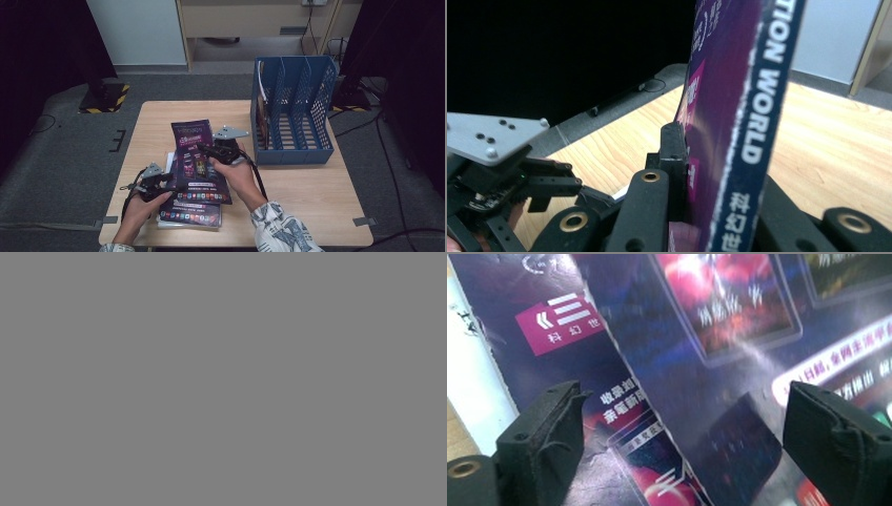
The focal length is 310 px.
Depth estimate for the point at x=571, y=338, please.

approx. 5.0 in

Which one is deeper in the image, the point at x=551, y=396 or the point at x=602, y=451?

the point at x=602, y=451

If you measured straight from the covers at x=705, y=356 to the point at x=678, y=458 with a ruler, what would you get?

approx. 1.5 in

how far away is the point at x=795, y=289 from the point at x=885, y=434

approx. 2.9 in

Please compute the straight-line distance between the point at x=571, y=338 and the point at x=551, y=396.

approx. 2.1 in

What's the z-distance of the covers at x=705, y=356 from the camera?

approx. 4.3 in

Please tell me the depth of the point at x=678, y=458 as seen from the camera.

approx. 4.5 in

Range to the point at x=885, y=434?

approx. 2.6 in

